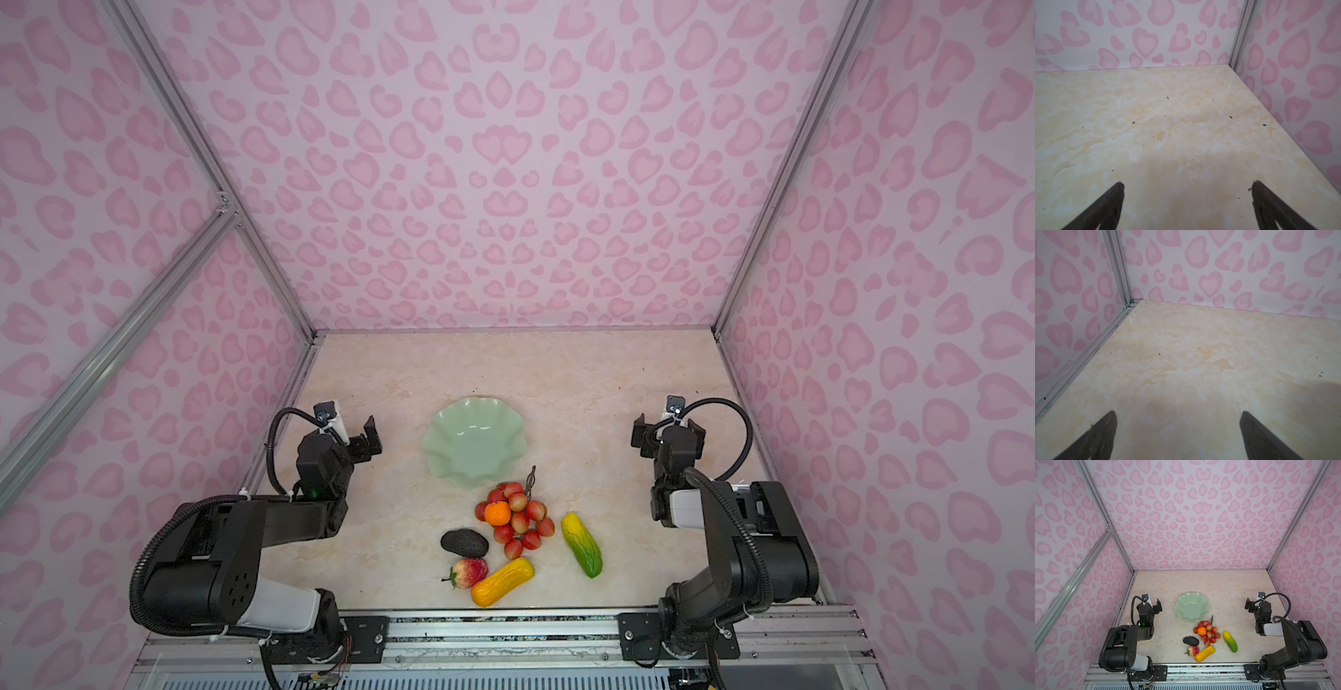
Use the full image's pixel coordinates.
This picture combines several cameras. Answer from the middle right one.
the spot at pixel 1120,260 z distance from camera (mm): 378
the spot at pixel 1101,298 distance to camera (mm): 362
farther one between the spot at pixel 1069,345 and the spot at pixel 1194,380: spot at pixel 1069,345
the spot at pixel 1302,274 vs the spot at pixel 1037,317 nearer: spot at pixel 1037,317
depth at the spot at pixel 1194,353 (mm): 277
3D distance between the spot at pixel 1037,317 and the spot at pixel 1194,353 (mm): 305
